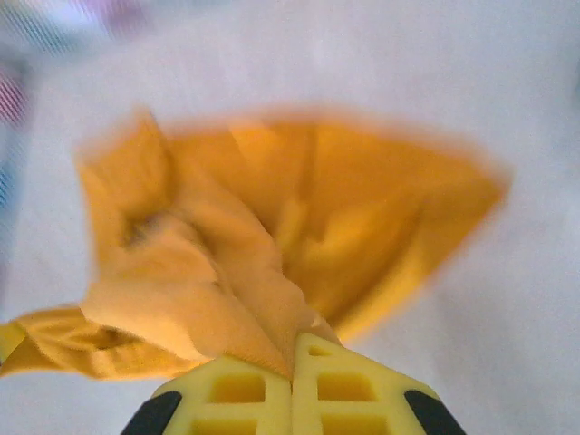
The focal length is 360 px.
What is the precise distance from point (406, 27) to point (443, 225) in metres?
0.195

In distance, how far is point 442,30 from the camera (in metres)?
0.324

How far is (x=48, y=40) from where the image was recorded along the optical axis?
62.7 centimetres

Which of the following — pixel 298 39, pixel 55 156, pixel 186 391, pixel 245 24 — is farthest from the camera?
pixel 55 156

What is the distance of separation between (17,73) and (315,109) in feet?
2.191

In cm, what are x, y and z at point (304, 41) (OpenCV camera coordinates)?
(2.0, -19.8, 39.5)

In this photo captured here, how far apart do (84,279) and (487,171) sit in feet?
1.713

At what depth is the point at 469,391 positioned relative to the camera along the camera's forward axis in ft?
0.884

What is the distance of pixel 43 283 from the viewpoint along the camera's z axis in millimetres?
560

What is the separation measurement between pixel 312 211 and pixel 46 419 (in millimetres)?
498

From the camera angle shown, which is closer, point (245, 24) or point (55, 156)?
point (245, 24)

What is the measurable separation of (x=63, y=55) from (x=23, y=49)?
8.7cm

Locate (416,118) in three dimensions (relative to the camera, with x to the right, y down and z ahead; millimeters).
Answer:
(119, -91, 322)

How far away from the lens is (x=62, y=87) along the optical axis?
24.79 inches

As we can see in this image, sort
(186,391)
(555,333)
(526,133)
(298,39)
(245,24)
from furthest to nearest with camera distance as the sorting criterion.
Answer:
(245,24), (298,39), (526,133), (555,333), (186,391)

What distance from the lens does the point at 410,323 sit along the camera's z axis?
0.974 feet

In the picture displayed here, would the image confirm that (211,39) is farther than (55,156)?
No

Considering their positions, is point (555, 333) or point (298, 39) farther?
point (298, 39)

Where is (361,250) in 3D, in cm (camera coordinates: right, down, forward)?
(6.7, 2.8, 31.6)

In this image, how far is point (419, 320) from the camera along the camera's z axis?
0.294 m

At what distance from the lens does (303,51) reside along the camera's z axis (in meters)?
0.393

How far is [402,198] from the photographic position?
307mm
